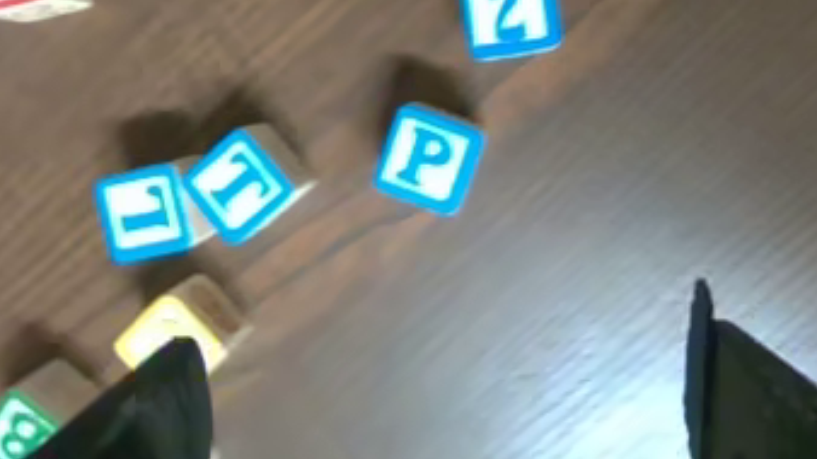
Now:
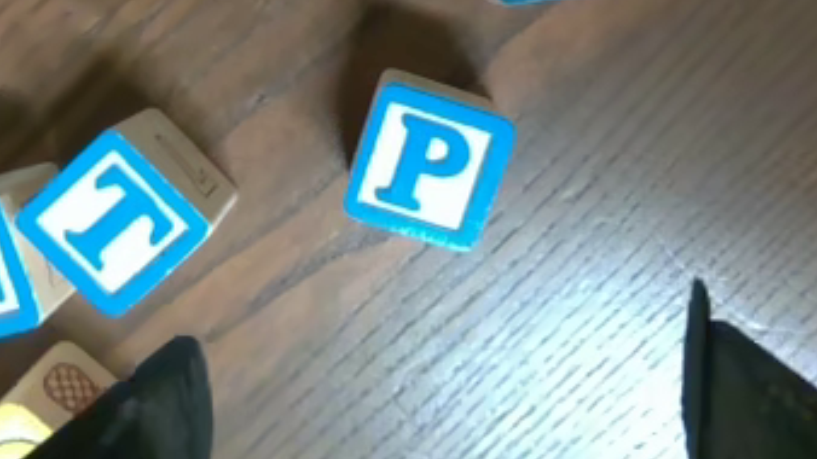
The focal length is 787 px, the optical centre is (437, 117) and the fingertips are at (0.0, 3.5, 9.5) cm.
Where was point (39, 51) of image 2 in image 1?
[199, 85]
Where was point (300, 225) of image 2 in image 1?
[355, 204]
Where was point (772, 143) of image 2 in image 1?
[678, 163]
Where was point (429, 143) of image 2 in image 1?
[428, 144]
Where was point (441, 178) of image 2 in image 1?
[435, 166]
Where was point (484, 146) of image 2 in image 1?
[465, 146]
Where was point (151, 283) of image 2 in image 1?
[258, 225]
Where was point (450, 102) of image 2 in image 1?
[444, 119]
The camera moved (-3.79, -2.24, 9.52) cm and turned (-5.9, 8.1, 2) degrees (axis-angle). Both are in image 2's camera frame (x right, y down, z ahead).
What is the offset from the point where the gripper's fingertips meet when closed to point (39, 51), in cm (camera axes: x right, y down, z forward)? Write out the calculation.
Match in image 1: (199, 85)
Lens distortion: small
Corrected for the turn = (199, 85) rotated by (5.9, -8.1, -2) degrees = (66, 10)
Disparity in y = 10 − 51 = -41 px
Pixels from centre = 10 − 117 = -107 px
Depth = (focal length × move down − pixels from centre × move ahead) ÷ disparity = (787 × (-2.24) − (-107) × 9.52) ÷ (-41) = (-1762.88 − (-1018.64)) ÷ (-41) = -744.24 ÷ (-41) = 18.2 cm
Right of the camera = (x − centre x) × depth ÷ focal length = (39 − 437) × 18.2 ÷ 787 = -9.2 cm
Down from the camera = (y − centre y) × depth ÷ focal length = (51 − 117) × 18.2 ÷ 787 = -1.5 cm
From the fingertips = (right, down, depth) − fingertips = (-9.2, -1.5, 18.2) − (0.0, 3.5, 9.5) = (-9.2, -5.0, 8.7) cm
Between the fingers? no
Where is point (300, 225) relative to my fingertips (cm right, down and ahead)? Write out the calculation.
Match in image 1: (355, 204)
Lens distortion: small
Corrected for the turn = (355, 204) rotated by (5.9, -8.1, -2) degrees = (243, 128)
Disparity in y = 128 − 225 = -97 px
Pixels from centre = 128 − 117 = 11 px
Depth = (focal length × move down − pixels from centre × move ahead) ÷ disparity = (787 × (-2.24) − 11 × 9.52) ÷ (-97) = (-1762.88 − 104.72) ÷ (-97) = -1867.6 ÷ (-97) = 19.3 cm
Right of the camera = (x − centre x) × depth ÷ focal length = (300 − 437) × 19.3 ÷ 787 = -3.4 cm
Down from the camera = (y − centre y) × depth ÷ focal length = (225 − 117) × 19.3 ÷ 787 = 2.6 cm
From the fingertips = (right, down, depth) − fingertips = (-3.4, 2.6, 19.3) − (0.0, 3.5, 9.5) = (-3.4, -0.9, 9.8) cm
Between the fingers? no
